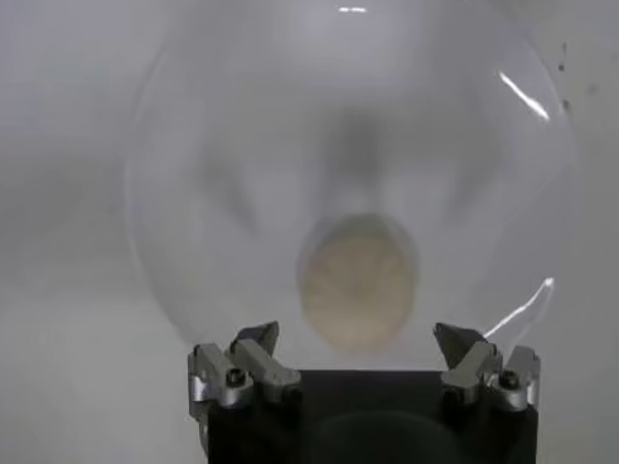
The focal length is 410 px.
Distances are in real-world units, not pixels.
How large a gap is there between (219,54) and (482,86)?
0.189 metres

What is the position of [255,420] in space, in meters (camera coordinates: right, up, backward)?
(-0.018, -0.062, -0.137)

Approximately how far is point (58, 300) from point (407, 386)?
0.250 m

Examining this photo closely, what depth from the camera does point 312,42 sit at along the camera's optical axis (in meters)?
0.288

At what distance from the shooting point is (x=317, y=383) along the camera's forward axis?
0.517 ft

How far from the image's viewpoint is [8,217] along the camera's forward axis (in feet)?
0.948

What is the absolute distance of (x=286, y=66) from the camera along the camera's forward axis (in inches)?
11.39

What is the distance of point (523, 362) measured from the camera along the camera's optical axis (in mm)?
155

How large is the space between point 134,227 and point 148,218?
11mm

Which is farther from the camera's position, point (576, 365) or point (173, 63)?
point (576, 365)

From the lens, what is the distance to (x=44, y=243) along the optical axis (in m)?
0.291

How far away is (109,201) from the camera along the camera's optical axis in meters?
0.292

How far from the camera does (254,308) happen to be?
0.981 feet

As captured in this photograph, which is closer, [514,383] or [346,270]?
[514,383]

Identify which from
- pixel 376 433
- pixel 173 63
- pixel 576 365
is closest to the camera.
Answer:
pixel 376 433

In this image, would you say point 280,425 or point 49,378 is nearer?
point 280,425

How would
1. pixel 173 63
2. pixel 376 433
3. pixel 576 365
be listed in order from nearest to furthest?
pixel 376 433 < pixel 173 63 < pixel 576 365

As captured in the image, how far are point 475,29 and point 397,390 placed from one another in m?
0.264

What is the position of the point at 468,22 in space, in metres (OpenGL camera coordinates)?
(0.115, 0.152, -0.290)

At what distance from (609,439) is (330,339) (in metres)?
0.252

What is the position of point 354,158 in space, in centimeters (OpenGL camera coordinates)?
(3.4, 5.3, -29.9)

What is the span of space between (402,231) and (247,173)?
120mm

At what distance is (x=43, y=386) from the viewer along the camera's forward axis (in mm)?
293
